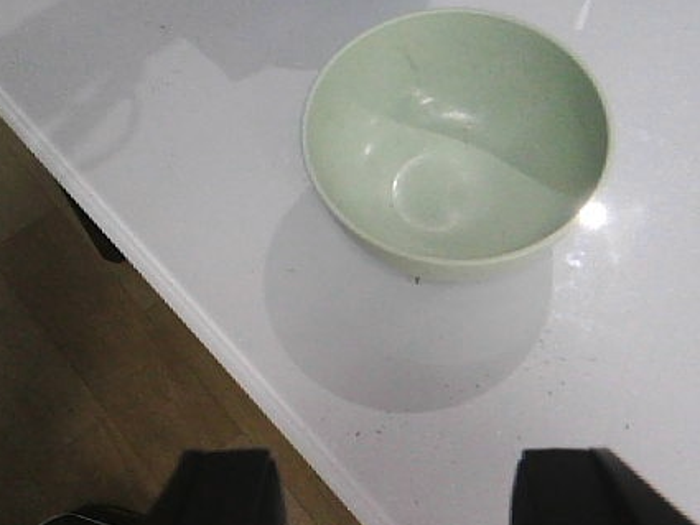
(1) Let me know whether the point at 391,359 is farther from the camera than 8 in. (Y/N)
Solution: Y.
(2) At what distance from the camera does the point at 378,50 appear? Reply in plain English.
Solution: Measured from the camera, the point at 378,50 is 15.0 in away.
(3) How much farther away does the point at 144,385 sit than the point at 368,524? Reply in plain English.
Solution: The depth gap between the point at 368,524 and the farther point at 144,385 is 33.6 in.
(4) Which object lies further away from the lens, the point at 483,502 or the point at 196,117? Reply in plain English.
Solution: Between the point at 483,502 and the point at 196,117, the greater distance from the camera belongs to the point at 196,117.
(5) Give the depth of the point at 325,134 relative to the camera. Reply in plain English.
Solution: Looking through the camera, the point at 325,134 is about 14.4 in away.
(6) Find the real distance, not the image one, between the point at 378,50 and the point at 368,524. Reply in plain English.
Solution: The Euclidean distance from the point at 378,50 to the point at 368,524 measures 8.4 in.
